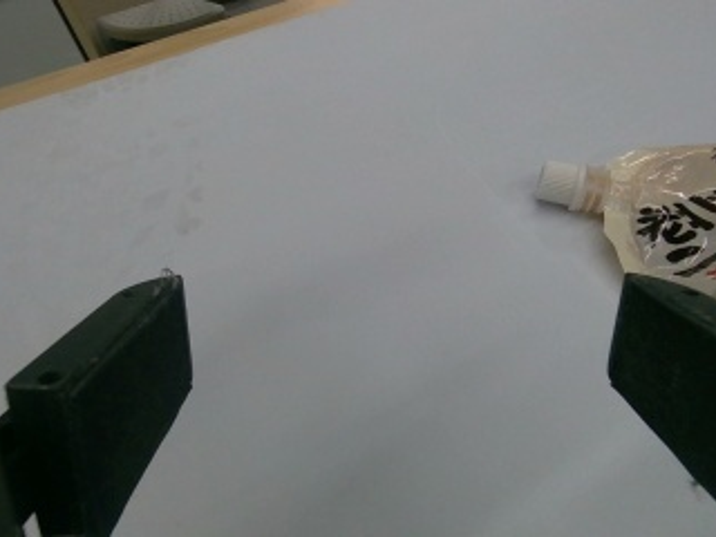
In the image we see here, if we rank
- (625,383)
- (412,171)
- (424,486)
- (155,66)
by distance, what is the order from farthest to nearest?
(155,66), (412,171), (424,486), (625,383)

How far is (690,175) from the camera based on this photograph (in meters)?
0.207

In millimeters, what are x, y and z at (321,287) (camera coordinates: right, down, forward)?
(-15, 8, 200)

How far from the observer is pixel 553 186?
0.210 meters

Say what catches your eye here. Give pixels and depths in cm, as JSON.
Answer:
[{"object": "hard cap", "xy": [569, 186], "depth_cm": 20.7}]

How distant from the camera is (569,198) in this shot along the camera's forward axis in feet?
0.687

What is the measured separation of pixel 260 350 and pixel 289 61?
0.223 metres

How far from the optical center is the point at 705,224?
0.631ft

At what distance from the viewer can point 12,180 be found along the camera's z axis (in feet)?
0.880

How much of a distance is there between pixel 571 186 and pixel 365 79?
0.154 metres

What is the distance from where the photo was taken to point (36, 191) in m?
0.259

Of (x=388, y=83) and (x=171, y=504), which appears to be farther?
(x=388, y=83)

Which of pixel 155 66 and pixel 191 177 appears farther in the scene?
pixel 155 66

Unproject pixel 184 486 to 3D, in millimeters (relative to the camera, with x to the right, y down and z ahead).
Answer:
(-55, 70, 153)

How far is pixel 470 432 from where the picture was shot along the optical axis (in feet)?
0.514

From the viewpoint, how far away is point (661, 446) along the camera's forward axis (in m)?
0.149

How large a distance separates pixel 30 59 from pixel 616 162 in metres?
1.369

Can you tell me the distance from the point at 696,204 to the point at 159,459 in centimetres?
22.7
